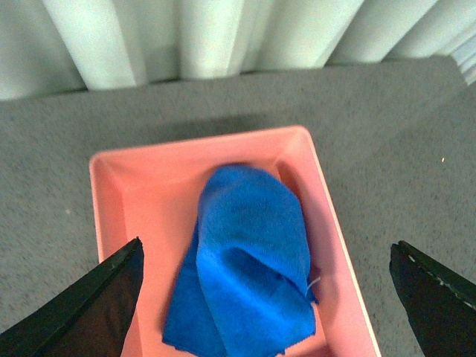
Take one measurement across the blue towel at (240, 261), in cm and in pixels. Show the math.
Physical size: about 15.1 cm
Endpoints: (184, 261), (310, 261)
Apparent size = 310 - 184 = 126 px
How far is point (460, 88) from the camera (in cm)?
53.1
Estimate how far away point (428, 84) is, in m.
0.522
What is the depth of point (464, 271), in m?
0.414
